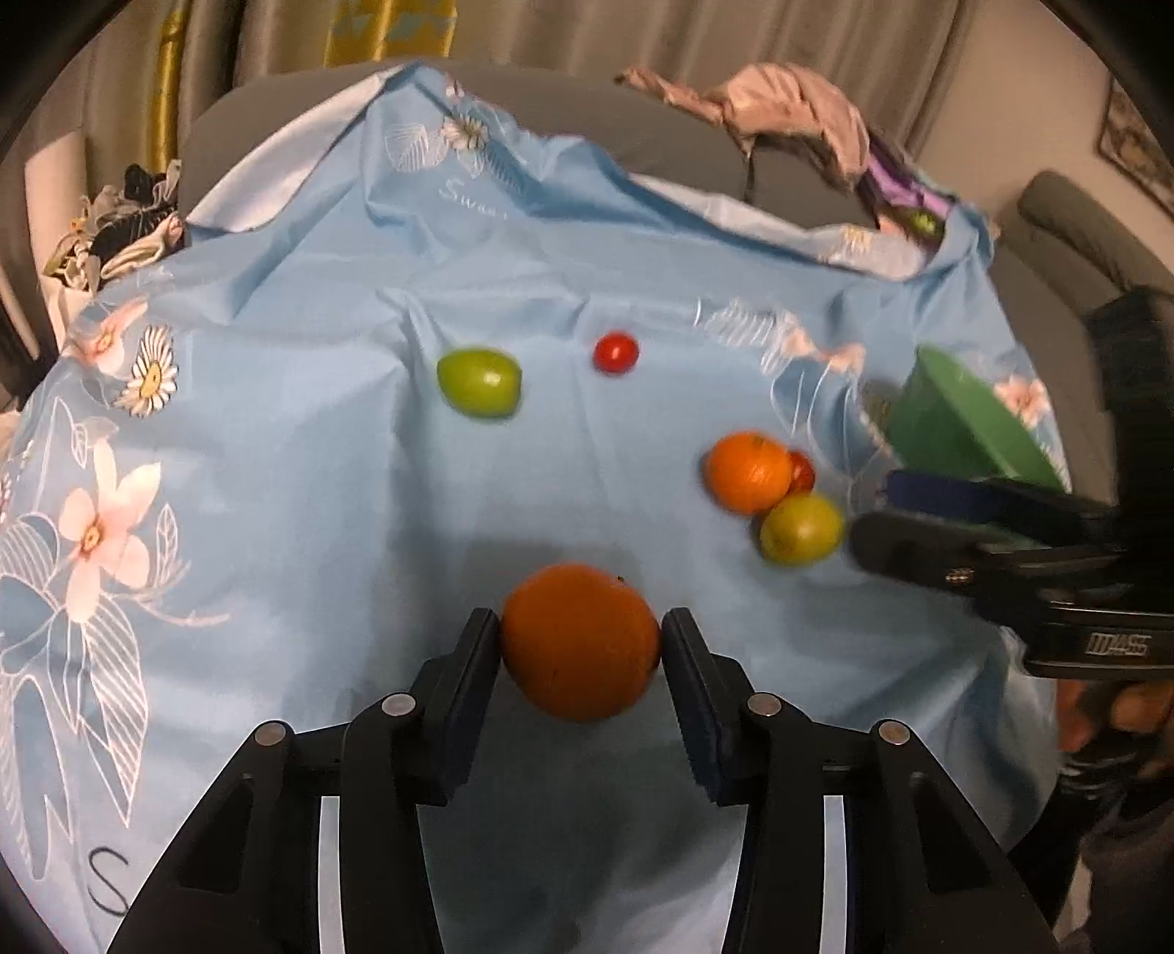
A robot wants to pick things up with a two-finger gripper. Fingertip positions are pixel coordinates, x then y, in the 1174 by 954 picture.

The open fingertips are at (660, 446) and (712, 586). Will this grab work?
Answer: No

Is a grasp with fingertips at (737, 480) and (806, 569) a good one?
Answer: No

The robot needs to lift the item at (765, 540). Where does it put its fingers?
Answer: [[725, 546], [794, 487]]

